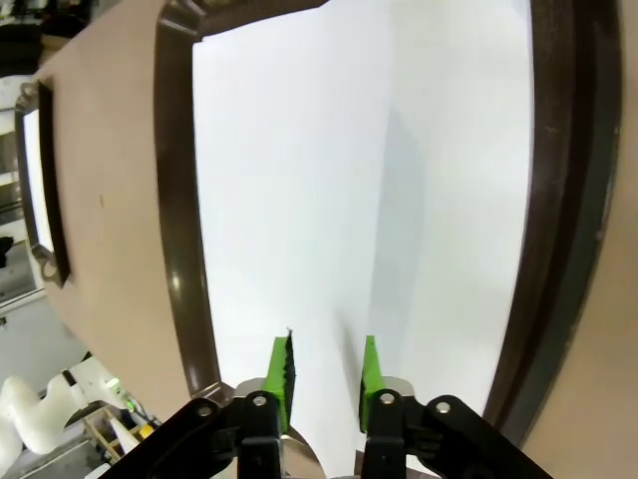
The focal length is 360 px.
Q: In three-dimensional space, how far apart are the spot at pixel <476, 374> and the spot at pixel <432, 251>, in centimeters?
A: 7.5 cm
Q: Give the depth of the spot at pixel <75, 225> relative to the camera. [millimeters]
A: 485 mm
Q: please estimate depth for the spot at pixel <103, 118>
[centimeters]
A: 34.6 cm
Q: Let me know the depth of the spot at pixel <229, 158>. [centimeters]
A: 24.0 cm
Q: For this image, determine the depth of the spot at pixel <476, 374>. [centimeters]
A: 18.1 cm
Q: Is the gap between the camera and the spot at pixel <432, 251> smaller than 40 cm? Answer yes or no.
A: yes
